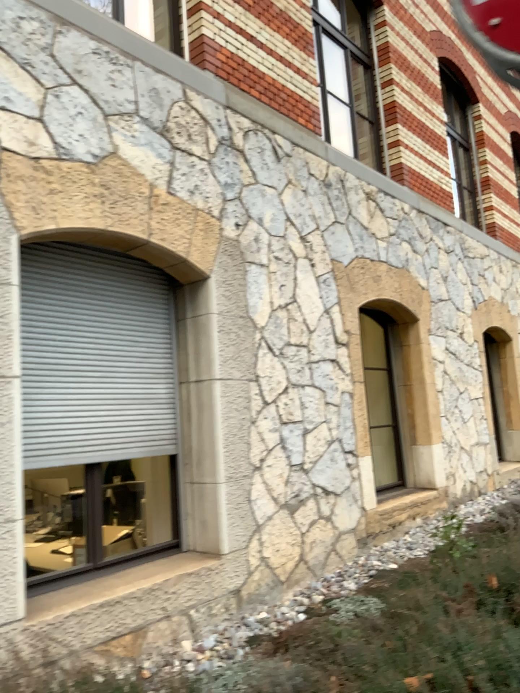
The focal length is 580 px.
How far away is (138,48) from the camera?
3.63 metres

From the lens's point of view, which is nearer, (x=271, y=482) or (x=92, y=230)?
(x=92, y=230)

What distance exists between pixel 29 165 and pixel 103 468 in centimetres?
178

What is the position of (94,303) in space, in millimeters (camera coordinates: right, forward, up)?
(-1016, 3594, 222)

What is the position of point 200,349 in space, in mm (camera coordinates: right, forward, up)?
(-398, 3953, -70)

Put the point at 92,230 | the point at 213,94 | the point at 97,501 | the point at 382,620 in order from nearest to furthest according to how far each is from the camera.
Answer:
the point at 382,620 < the point at 92,230 < the point at 97,501 < the point at 213,94

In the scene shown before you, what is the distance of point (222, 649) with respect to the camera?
2.93 meters

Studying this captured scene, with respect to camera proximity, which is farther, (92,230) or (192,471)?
(192,471)

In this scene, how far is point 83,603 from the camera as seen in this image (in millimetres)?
2848

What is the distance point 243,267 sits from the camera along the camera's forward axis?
4211mm

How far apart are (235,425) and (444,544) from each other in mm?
1519

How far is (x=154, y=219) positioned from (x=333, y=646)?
256 centimetres

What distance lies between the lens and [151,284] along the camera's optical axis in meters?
3.98

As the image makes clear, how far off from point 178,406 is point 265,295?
105cm

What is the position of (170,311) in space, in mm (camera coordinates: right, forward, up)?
(-616, 4055, 193)

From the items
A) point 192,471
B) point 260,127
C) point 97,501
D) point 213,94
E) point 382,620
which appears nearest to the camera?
point 382,620

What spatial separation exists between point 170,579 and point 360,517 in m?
2.15

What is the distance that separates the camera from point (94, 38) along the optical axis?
341 cm

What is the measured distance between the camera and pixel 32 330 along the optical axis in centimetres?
314

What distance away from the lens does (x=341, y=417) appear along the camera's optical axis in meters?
4.88

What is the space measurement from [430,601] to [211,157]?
3101mm

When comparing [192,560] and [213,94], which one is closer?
[192,560]

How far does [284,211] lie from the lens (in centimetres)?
469
